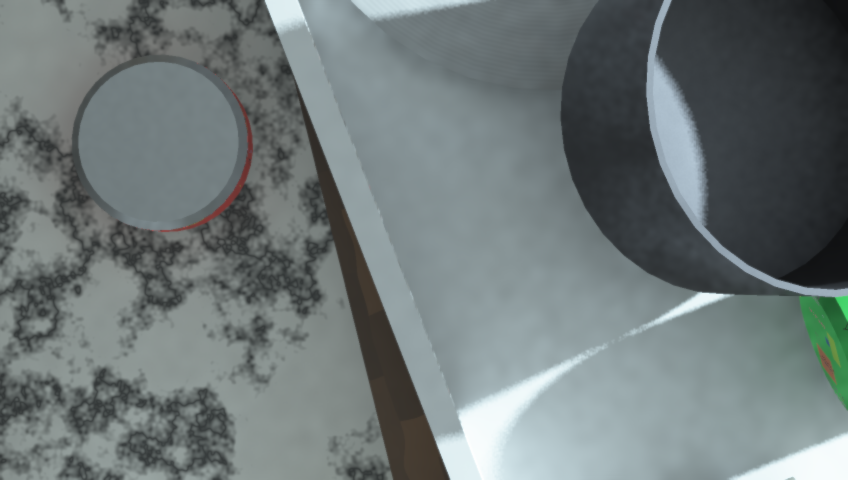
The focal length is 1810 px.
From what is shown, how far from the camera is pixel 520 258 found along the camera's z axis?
89.7 centimetres

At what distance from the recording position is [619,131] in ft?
2.51

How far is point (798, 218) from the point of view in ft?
2.81

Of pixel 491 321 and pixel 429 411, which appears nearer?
pixel 429 411

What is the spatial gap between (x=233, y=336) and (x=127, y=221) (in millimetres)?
81

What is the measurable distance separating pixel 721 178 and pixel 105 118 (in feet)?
0.97

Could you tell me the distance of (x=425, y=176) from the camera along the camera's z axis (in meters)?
0.90

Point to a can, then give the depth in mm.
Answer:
(162,143), 867 mm

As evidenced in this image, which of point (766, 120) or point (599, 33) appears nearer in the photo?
point (599, 33)

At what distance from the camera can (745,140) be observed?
851 mm

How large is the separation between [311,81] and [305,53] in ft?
0.04

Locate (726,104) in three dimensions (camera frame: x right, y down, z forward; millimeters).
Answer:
(142, -64, 848)

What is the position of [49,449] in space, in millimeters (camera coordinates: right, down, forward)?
(-186, 104, 899)

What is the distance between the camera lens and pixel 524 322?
896 mm

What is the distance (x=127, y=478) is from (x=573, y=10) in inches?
12.62

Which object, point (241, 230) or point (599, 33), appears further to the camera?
point (241, 230)

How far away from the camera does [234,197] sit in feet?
2.93

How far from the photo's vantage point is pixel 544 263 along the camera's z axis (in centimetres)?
89.7
